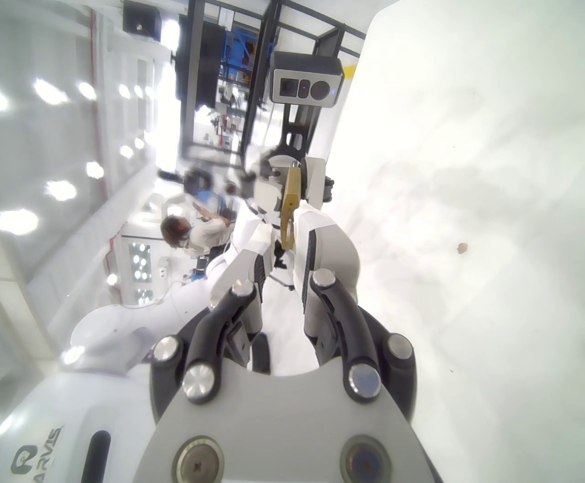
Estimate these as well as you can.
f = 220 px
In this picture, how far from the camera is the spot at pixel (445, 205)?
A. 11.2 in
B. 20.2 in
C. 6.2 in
A
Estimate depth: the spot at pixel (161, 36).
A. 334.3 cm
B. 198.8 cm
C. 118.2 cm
A
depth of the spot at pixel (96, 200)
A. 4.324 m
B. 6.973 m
A
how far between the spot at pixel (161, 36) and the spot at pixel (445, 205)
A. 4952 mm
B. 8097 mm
A
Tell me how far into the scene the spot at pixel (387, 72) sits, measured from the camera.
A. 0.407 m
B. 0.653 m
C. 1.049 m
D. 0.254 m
A
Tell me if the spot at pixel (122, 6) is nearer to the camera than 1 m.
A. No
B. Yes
A
